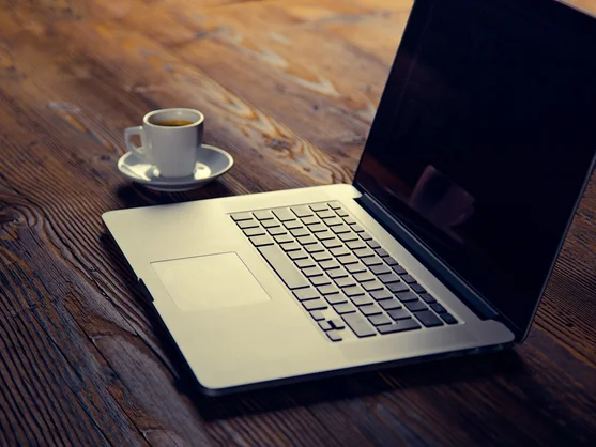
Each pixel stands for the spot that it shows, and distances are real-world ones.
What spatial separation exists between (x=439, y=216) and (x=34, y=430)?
18.6 inches

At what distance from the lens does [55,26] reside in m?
1.74

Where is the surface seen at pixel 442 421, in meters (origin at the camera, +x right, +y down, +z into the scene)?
(0.12, 0.16, 0.70)

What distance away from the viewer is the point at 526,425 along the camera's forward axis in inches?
27.7

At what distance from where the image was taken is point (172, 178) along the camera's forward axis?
112 centimetres

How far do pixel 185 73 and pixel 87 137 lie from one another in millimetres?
323

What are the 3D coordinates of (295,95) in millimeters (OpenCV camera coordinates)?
(-4, -218, 1466)

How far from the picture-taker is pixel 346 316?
0.79 metres

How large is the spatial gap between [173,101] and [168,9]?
0.57 metres

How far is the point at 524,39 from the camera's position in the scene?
2.72ft

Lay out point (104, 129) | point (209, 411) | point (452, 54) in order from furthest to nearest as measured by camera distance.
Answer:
point (104, 129) → point (452, 54) → point (209, 411)

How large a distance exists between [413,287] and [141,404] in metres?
0.29

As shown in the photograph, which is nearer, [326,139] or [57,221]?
[57,221]

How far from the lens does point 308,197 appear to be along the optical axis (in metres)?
1.07

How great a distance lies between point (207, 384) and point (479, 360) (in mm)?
252

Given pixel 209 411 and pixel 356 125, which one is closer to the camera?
pixel 209 411

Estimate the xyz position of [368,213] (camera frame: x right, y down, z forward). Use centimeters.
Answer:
(8, -1, 102)

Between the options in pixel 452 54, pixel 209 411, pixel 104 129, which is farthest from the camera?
pixel 104 129

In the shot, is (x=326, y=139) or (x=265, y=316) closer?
(x=265, y=316)

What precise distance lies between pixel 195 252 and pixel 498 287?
314mm

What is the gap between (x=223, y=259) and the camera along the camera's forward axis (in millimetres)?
901

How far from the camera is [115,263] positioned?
0.92 m

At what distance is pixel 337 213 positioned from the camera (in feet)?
3.33
